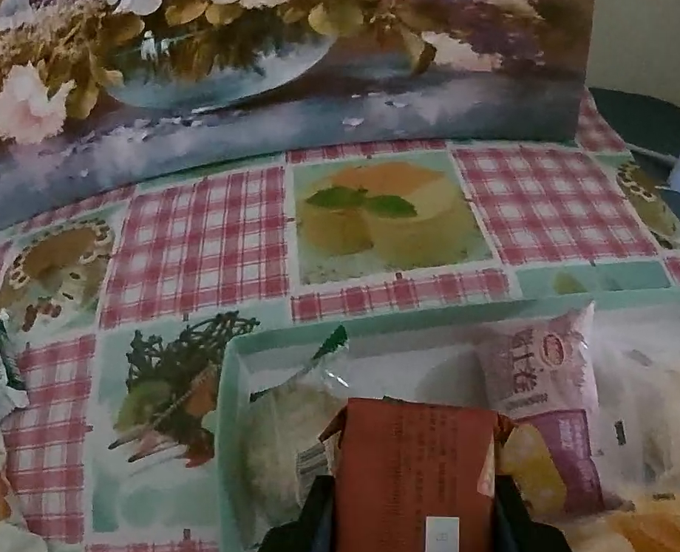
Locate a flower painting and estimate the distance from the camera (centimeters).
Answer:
(234, 13), 27.5 centimeters

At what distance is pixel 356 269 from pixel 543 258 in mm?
114

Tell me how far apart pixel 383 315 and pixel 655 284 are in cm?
18.6

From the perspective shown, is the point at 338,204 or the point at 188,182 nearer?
the point at 338,204

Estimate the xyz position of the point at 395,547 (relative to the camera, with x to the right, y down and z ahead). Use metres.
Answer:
(0.011, 0.058, 0.085)

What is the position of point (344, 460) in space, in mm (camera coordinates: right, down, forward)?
(0, 44, 102)

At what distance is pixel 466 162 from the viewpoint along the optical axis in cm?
32.2

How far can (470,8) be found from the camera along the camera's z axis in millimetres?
280

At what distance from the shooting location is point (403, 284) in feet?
0.826

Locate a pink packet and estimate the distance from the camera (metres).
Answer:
[548,397], 0.158 metres

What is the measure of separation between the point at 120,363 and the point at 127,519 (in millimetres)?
88

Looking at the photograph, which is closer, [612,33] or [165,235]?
[165,235]

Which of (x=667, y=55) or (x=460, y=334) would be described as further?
(x=667, y=55)

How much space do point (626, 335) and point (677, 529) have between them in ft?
0.389

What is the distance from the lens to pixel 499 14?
28.1 cm

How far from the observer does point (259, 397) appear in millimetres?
193

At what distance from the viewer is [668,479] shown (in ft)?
0.478

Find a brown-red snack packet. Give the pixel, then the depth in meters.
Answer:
(417,530), 0.088 meters

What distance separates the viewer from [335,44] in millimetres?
295

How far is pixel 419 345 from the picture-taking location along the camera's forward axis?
0.218 meters
